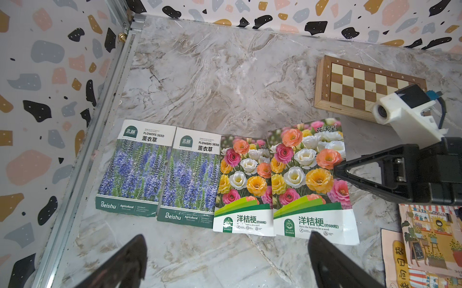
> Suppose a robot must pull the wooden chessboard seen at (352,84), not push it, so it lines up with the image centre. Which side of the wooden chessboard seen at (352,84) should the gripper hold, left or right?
Left.
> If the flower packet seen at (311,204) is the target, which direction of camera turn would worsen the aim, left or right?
Left.
